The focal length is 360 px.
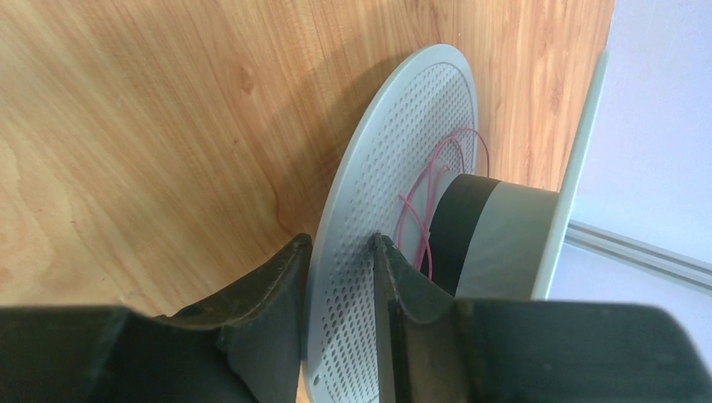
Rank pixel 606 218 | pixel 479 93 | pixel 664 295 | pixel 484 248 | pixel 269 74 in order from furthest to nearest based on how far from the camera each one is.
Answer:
pixel 606 218, pixel 664 295, pixel 479 93, pixel 484 248, pixel 269 74

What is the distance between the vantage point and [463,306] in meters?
0.037

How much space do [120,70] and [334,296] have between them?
4.05 inches

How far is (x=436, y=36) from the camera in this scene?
192 mm

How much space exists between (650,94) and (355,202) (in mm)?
476

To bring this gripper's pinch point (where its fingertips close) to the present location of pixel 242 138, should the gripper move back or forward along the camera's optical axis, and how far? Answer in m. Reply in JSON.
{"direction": "back", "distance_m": 0.018}

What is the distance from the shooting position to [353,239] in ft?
0.477

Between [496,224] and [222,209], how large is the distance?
0.128m

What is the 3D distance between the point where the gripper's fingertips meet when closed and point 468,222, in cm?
7.5

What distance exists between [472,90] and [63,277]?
0.210 m

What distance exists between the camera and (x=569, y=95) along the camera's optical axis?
15.32 inches

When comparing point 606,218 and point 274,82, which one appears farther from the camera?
point 606,218

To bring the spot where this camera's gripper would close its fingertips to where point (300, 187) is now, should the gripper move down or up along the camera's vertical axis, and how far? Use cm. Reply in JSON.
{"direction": "up", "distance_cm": 2.3}

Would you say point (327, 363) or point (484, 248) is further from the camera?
point (484, 248)

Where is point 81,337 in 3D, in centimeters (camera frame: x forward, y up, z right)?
(3.2, -1.3, -2.5)

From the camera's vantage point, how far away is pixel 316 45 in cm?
14.1

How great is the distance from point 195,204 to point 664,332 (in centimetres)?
12.7

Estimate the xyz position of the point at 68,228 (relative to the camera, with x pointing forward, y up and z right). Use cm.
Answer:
(10.2, -0.8, -8.1)

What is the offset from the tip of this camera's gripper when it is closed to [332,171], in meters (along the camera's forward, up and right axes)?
(0.021, 0.031, -0.004)

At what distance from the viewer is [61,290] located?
106 millimetres

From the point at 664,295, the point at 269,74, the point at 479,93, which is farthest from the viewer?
the point at 664,295

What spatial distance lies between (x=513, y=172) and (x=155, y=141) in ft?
1.035

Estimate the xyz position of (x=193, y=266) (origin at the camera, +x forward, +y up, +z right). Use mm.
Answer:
(134, -25, -59)

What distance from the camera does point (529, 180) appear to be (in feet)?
1.261

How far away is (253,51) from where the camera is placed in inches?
4.88

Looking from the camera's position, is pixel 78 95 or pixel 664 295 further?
pixel 664 295

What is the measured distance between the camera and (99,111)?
0.322ft
